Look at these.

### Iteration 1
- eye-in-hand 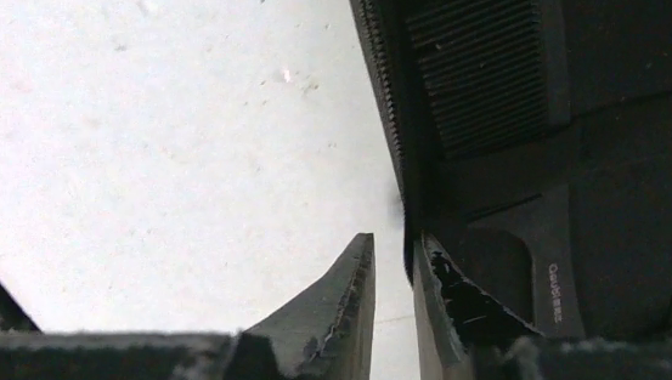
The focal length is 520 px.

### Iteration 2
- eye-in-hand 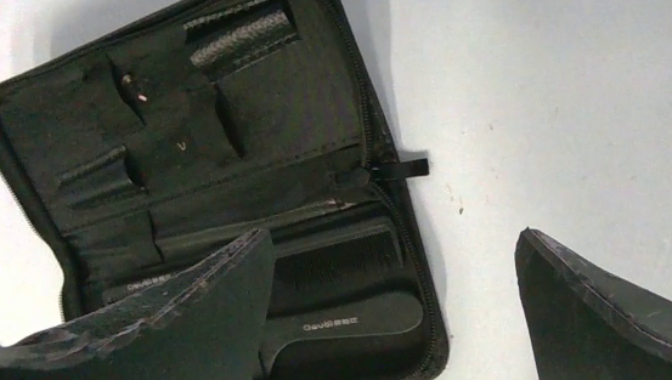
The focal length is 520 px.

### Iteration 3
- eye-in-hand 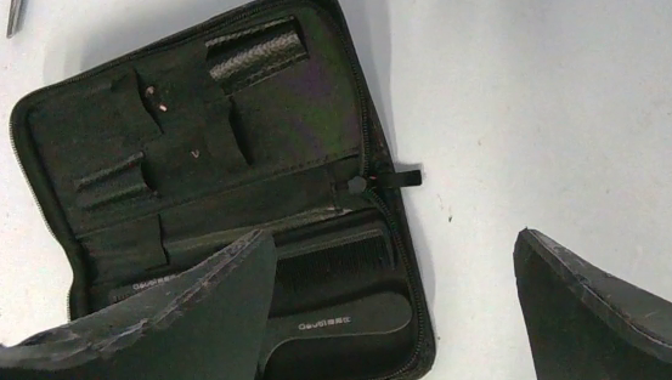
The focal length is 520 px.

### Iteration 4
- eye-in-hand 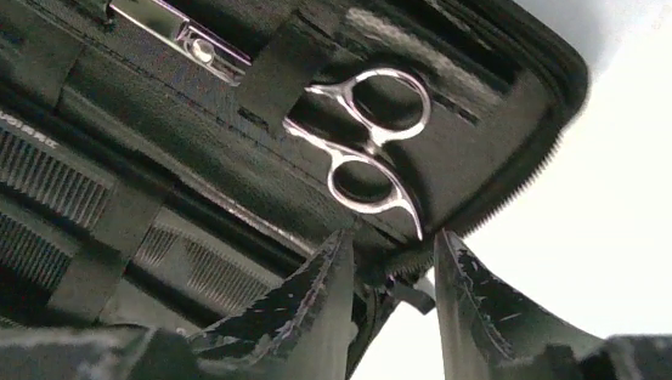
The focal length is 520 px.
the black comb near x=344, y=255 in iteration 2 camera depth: 263 mm
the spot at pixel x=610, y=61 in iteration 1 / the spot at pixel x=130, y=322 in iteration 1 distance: 164 mm
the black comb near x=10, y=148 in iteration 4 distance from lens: 227 mm
